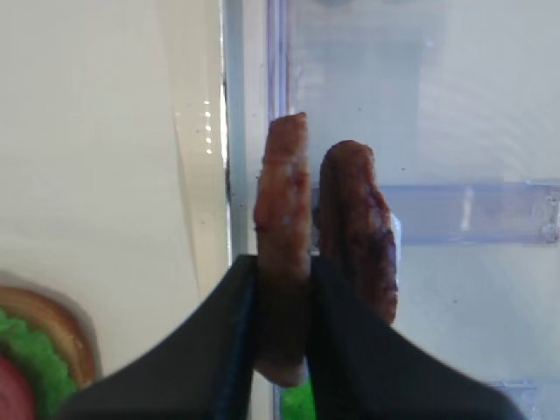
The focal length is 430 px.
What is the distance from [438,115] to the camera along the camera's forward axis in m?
0.225

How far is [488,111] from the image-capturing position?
0.226 metres

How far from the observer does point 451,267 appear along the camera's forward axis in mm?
247

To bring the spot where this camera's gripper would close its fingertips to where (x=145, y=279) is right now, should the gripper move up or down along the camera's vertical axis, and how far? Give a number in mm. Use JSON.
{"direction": "down", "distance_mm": 20}

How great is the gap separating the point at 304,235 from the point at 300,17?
14.3cm

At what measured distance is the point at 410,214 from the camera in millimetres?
237

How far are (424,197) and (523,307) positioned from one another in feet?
0.311

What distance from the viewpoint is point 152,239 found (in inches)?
9.05

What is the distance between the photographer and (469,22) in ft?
0.701

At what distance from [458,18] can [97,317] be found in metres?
0.246

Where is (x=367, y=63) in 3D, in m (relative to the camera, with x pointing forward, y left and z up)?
(0.216, -0.043, 0.067)

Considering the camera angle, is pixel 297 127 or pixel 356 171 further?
pixel 356 171

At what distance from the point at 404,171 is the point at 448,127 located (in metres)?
0.032

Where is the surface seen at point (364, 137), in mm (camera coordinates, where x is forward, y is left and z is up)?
(225, -43, 31)

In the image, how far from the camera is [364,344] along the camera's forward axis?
0.244 ft

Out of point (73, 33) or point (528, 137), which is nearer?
point (73, 33)

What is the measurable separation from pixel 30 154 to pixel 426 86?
0.203 meters

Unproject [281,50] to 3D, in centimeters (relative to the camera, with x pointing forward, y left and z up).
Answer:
(21.2, 0.1, 7.2)

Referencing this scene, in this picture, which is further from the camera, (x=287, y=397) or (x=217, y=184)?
(x=287, y=397)

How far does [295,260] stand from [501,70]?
7.10 inches

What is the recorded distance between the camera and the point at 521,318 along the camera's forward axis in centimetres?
25.8

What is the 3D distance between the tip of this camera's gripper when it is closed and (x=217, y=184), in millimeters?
113

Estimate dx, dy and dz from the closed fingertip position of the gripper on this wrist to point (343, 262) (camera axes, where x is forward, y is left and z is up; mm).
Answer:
(25, -22, 2)

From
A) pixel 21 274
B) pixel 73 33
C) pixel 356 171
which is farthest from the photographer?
pixel 21 274

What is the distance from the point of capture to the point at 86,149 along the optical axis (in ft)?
0.709

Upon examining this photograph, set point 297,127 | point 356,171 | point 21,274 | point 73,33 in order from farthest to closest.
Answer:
point 21,274, point 73,33, point 356,171, point 297,127

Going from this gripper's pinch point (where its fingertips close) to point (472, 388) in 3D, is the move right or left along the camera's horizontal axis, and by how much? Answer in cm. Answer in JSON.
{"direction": "right", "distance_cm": 2.7}
